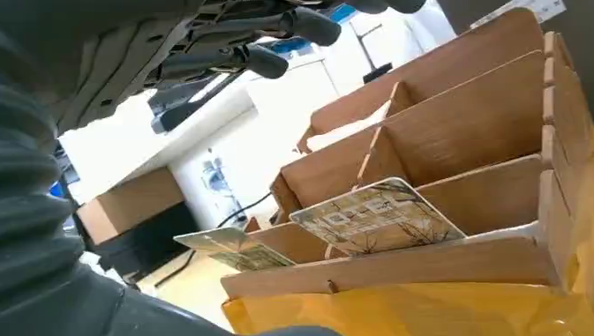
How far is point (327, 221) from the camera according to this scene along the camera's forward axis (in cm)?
15.1

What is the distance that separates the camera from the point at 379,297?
17.0 cm

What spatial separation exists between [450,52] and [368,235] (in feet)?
0.550

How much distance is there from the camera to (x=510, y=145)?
217 mm

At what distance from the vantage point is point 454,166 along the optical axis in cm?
24.0

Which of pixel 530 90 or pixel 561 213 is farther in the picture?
pixel 530 90

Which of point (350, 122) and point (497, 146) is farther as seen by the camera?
point (350, 122)

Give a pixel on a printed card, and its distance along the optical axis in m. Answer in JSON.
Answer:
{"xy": [378, 215], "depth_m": 0.139}

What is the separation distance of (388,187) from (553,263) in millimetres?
58

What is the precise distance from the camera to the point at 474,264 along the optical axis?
0.435 feet

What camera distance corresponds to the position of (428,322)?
0.157m

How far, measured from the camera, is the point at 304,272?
195 millimetres

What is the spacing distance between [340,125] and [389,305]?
0.192 meters

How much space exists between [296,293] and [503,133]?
0.153 meters

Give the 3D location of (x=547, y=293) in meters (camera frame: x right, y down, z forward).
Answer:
(0.085, 0.043, 0.119)

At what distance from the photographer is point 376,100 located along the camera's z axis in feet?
0.981

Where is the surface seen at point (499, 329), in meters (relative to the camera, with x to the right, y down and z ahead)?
(0.077, 0.062, 0.136)
